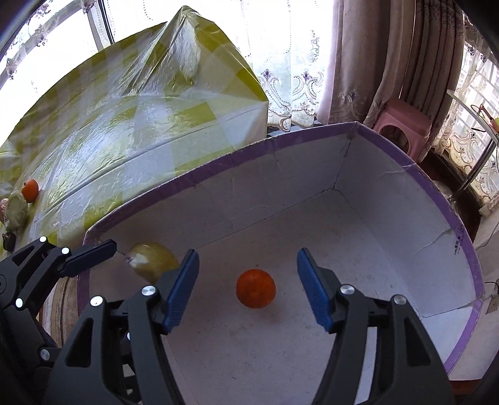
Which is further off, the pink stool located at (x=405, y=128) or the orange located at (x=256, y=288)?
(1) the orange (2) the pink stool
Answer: (2)
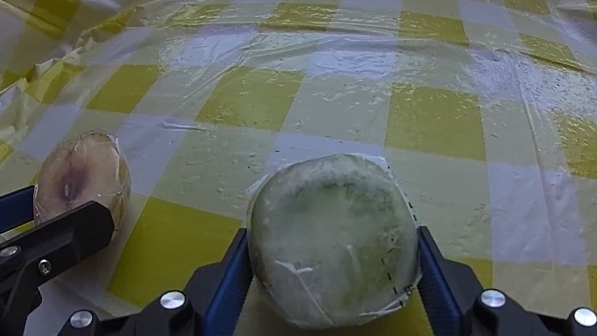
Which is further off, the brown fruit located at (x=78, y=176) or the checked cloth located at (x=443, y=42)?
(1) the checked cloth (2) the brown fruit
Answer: (1)
